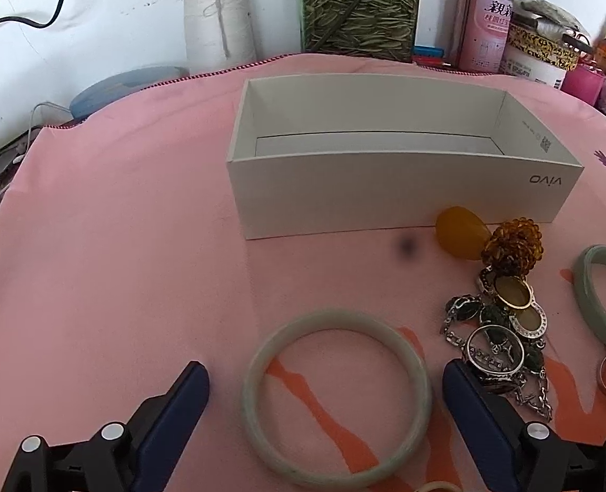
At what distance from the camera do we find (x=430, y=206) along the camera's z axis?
14.6 cm

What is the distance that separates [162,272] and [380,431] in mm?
121

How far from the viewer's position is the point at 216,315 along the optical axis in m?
0.133

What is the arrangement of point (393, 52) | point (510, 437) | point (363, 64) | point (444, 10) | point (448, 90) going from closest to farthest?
point (510, 437) < point (448, 90) < point (363, 64) < point (393, 52) < point (444, 10)

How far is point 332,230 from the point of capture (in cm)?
15.5

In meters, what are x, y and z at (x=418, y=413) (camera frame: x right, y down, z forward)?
(0.041, 0.060, 0.099)

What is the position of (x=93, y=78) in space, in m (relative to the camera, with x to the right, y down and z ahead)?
(-0.267, -0.219, 0.307)

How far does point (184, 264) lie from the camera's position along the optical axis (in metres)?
0.152

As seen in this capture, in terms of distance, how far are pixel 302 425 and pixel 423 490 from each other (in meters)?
0.049

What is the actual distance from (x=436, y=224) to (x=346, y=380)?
8.6cm

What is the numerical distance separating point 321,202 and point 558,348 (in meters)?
0.130

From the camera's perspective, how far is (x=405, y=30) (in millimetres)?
256

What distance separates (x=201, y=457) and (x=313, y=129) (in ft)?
0.648

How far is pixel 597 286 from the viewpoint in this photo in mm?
126

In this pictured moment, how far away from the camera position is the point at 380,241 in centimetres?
15.3

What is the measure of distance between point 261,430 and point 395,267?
9.1cm

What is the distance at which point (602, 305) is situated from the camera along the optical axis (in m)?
0.108

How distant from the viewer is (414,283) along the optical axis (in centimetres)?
13.7

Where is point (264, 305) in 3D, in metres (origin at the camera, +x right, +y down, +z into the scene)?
(-0.016, 0.025, 0.135)

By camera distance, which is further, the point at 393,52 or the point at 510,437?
the point at 393,52

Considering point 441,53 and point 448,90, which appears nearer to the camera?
point 448,90

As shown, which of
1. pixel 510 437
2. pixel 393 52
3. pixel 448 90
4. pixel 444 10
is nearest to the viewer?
pixel 510 437

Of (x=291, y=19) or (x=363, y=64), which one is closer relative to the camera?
(x=363, y=64)
